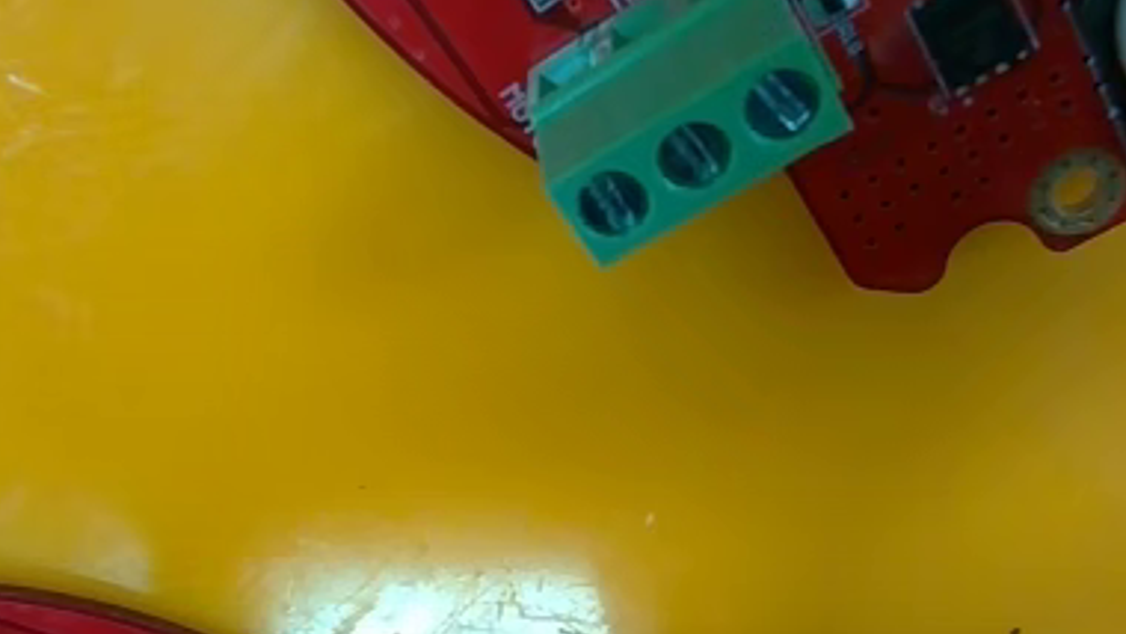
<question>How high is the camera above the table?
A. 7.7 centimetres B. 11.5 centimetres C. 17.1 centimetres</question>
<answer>A. 7.7 centimetres</answer>
